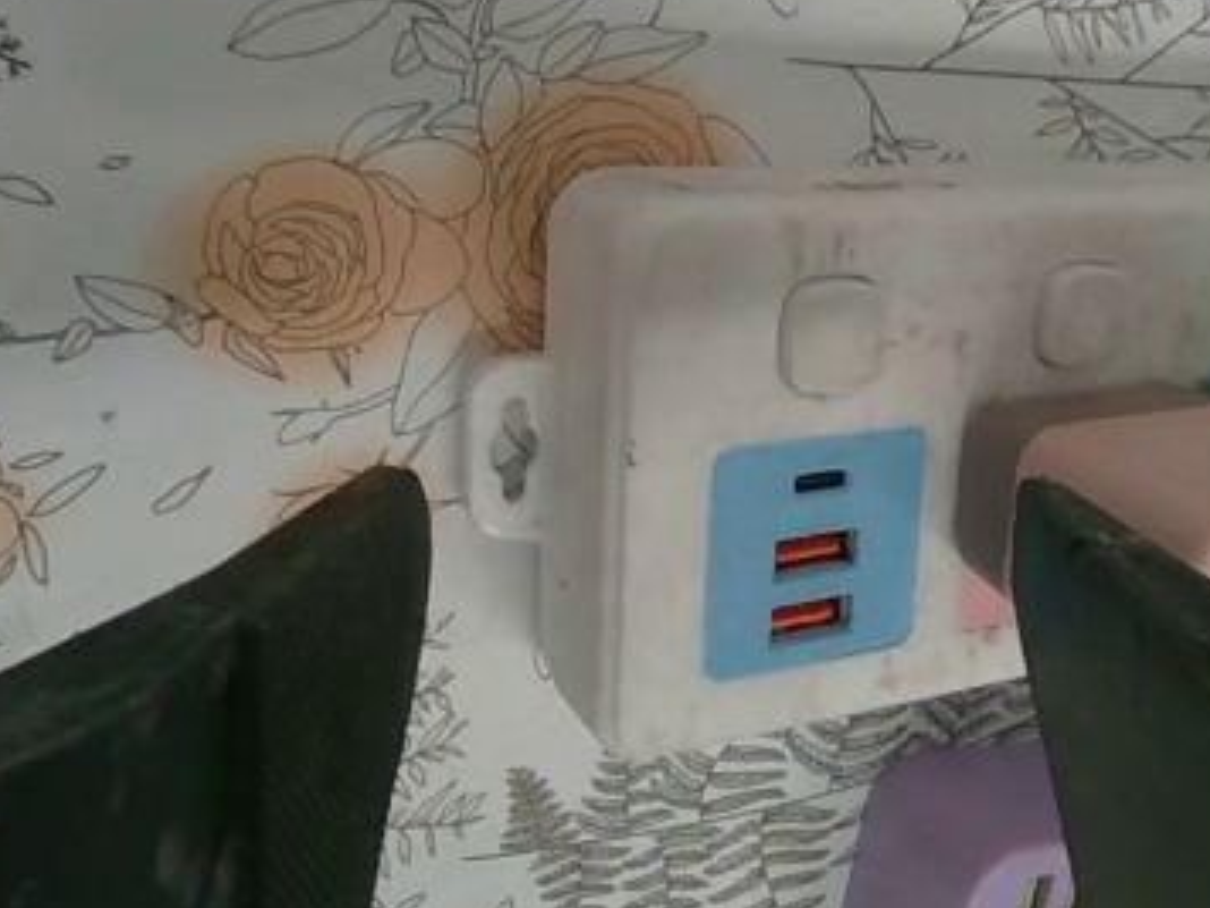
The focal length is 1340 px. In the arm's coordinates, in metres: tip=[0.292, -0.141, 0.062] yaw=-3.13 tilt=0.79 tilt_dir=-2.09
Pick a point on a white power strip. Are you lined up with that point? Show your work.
White power strip: at (735, 311)
Going straight down, the gripper lands at: (640, 449)
Error right in the image ≈ 0.012 m
Error up in the image ≈ 0.017 m
Image right, in the arm's axes = (cos(yaw), sin(yaw)) = (cos(-3.13), sin(-3.13)) = (-1.000, -0.012)
Image up, in the arm's axes = (-sin(yaw), cos(yaw)) = (0.012, -1.000)
Move = error right × image right + error up × image up = 0.012 × (-1.000, -0.012) + 0.017 × (0.012, -1.000) = (-0.012, -0.017) m
Goal = tip + move = (0.292, -0.141) + (-0.012, -0.017) = (0.280, -0.158) m
Distance to move = √((-0.012)² + (-0.017)²) = 0.021 m
Lined up (within 0.02 m)? 0.021 ≥ 0.02, so no
